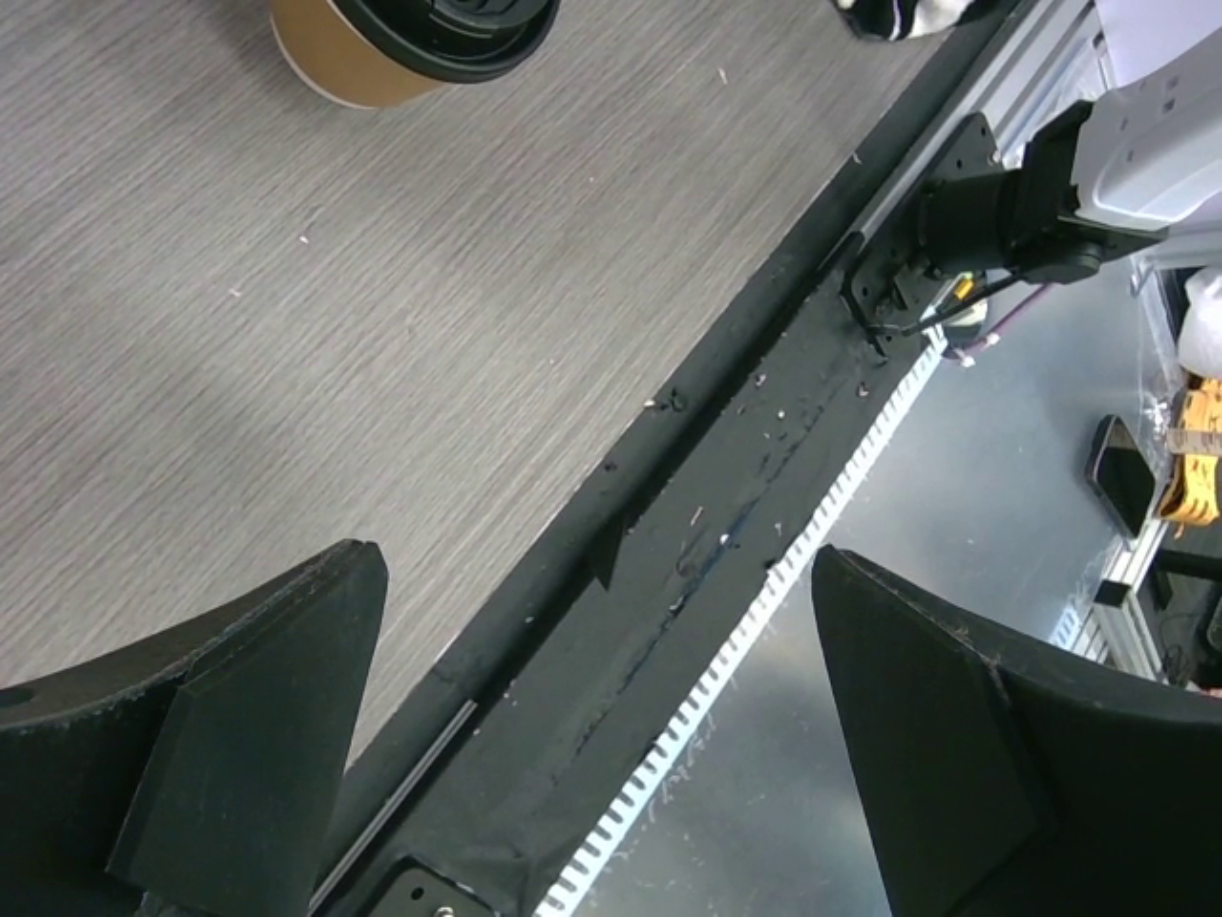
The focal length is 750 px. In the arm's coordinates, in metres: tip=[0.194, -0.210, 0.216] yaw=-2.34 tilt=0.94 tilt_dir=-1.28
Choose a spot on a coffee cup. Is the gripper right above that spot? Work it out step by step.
Coffee cup: pixel (363, 52)
Spot straight below the gripper: (330, 469)
Error right in the image ≈ -0.005 m (measured in the arm's xy plane; from this camera angle, the point appears right of the landing spot)
Error up in the image ≈ 0.142 m
Image right, in the arm's axes = (cos(yaw), sin(yaw)) = (cos(-2.34), sin(-2.34)) = (-0.696, -0.718)
Image up, in the arm's axes = (-sin(yaw), cos(yaw)) = (0.718, -0.696)
Move = error right * image right + error up * image up = -0.005 * (-0.696, -0.718) + 0.142 * (0.718, -0.696) = (0.105, -0.095) m
New position = tip + move = (0.194, -0.210) + (0.105, -0.095) = (0.299, -0.305) m
Distance to move = sqrt(0.105^2 + (-0.095)^2) = 0.142 m
Lined up (within 0.02 m)? 0.142 >= 0.02, so no
